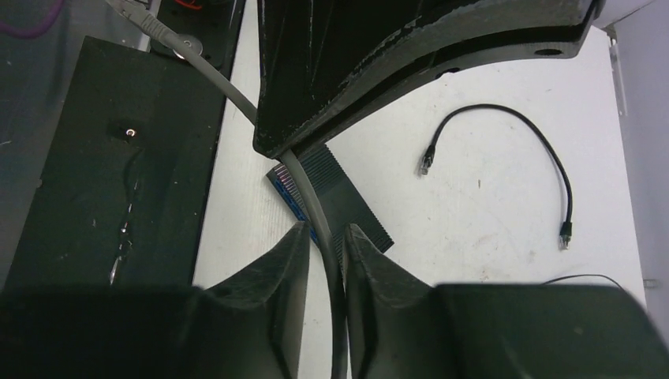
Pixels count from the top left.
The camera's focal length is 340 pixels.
Of the surface at 282,182 and the surface at 321,95, the one nearer the lens is the surface at 321,95.
Along the viewing axis, the surface at 93,229 lies beyond the surface at 395,32 by 19.0 cm.
From the viewpoint of this photo, the surface at 214,213 is 33.2 cm away.
The estimated distance from the surface at 192,219 to the surface at 214,213 is 2.1 cm.
Between the surface at 192,219 and the surface at 459,204, the one that lies farther from the camera is the surface at 459,204.
In the real scene, the surface at 395,32 and the surface at 282,182 are separated by 25.4 cm, point to point.
